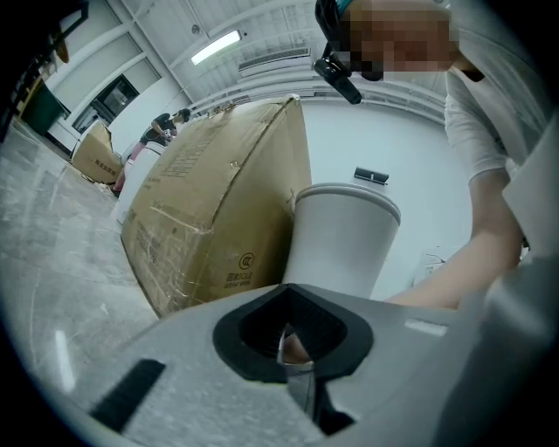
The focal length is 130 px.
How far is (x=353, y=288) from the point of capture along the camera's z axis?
28.2 cm

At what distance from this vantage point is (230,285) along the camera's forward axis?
0.861 feet

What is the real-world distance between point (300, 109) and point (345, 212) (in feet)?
1.159

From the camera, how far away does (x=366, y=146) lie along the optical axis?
1.194 metres

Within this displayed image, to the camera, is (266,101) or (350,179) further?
(350,179)

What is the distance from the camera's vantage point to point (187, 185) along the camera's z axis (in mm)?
228

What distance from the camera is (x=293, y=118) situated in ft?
1.102

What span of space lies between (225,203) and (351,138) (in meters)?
1.652

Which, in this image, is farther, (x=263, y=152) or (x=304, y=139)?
(x=304, y=139)

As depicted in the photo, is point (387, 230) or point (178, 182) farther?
point (387, 230)

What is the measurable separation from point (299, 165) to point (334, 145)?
1130mm

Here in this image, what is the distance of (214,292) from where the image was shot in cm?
21.9

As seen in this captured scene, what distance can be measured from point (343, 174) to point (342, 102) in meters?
1.651

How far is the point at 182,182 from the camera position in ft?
0.773

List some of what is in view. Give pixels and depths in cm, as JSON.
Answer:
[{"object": "brown cardboard box", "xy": [218, 218], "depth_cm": 20.4}]

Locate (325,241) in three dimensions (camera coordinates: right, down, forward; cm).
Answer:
(10.3, 5.6, 31.9)

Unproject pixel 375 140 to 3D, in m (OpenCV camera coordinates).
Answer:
(1.046, -0.912, 1.201)

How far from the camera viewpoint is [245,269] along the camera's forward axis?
30.8cm
